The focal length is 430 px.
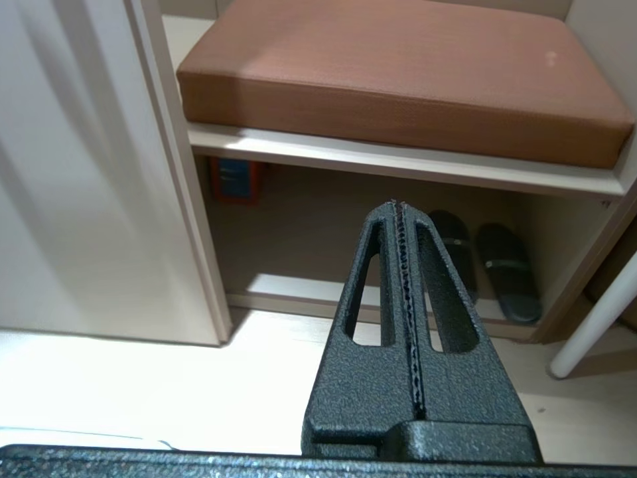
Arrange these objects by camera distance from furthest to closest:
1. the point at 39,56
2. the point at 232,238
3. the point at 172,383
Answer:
the point at 232,238 → the point at 172,383 → the point at 39,56

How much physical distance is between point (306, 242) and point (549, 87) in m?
0.606

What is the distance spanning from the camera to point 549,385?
84.9 cm

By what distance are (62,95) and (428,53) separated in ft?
1.773

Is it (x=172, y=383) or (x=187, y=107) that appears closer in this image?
(x=187, y=107)

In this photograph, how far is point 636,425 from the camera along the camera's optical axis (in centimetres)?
79.2

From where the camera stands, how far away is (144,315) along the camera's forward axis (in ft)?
2.792

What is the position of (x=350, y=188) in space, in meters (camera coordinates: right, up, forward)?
(0.090, 0.134, 1.162)

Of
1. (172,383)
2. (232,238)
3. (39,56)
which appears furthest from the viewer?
(232,238)

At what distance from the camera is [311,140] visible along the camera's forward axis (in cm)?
69.2

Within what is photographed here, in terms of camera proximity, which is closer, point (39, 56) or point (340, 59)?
point (39, 56)

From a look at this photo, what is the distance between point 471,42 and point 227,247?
66.7 cm

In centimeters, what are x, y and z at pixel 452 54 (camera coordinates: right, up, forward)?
(22.8, 31.4, 71.6)

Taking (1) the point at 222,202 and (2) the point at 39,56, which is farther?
(1) the point at 222,202

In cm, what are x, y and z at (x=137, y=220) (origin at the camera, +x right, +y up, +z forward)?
(-27.1, 2.8, 67.5)

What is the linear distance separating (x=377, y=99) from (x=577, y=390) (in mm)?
713

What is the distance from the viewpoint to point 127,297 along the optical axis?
81.3 cm

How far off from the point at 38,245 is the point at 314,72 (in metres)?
0.520

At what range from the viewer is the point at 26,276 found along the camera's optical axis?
31.27 inches

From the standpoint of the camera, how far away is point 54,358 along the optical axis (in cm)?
88.4

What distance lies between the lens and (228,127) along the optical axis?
2.335ft

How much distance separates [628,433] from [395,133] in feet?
2.409

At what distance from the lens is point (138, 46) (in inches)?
19.22
